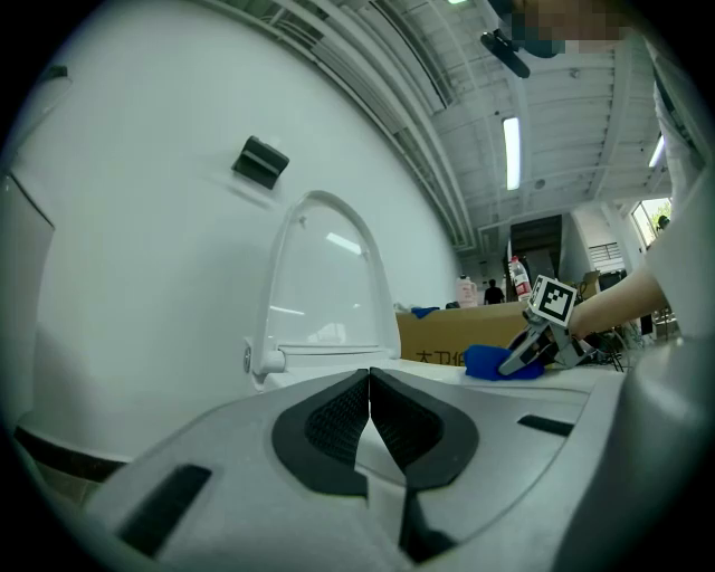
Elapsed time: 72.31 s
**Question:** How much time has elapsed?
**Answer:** 72.31 s

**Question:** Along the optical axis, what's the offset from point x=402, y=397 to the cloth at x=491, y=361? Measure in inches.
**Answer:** by 7.1 inches

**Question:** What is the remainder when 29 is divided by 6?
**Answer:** The remainder is 5.

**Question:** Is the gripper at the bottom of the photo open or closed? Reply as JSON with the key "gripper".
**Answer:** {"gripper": "closed"}

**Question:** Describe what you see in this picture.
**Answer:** A gripper's black jaws are in front of a white toilet with its lid up, while a person on the right uses another gripper to hold something blue, in a large room with a white ceiling.

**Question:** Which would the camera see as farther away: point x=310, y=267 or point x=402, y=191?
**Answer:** Probably point x=402, y=191.

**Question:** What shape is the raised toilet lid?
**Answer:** A rounded oval

